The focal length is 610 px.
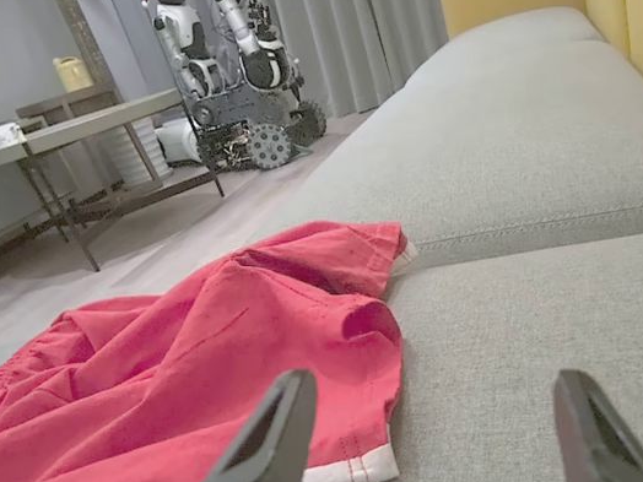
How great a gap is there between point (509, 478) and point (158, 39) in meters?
4.12

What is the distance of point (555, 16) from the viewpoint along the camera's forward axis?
214.0cm

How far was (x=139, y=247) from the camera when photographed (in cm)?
238.5

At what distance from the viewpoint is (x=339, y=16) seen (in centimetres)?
374.3

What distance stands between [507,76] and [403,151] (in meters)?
0.44

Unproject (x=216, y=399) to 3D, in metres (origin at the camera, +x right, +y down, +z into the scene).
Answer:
(-0.049, 0.075, 0.290)

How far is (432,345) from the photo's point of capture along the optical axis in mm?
311

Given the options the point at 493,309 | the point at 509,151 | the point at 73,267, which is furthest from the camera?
the point at 73,267

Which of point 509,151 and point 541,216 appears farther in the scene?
point 509,151

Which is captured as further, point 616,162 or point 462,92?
point 462,92

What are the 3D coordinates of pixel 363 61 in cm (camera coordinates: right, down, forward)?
(26.6, -104.2, 378.8)

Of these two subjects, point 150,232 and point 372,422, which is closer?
point 372,422

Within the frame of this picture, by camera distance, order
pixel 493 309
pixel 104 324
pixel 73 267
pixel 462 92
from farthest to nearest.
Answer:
pixel 73 267 → pixel 462 92 → pixel 104 324 → pixel 493 309

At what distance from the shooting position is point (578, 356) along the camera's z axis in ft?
0.84

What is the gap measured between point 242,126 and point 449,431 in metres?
3.06

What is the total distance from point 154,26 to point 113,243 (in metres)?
1.72

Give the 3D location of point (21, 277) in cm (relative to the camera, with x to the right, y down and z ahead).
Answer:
(-111.7, 15.3, 250.2)

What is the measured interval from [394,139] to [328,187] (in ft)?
0.55

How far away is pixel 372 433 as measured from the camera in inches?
8.98

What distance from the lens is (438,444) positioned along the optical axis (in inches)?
9.20

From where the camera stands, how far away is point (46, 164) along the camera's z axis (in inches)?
117.22

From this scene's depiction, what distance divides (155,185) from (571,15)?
7.088 ft

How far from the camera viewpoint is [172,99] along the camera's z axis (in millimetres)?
2471
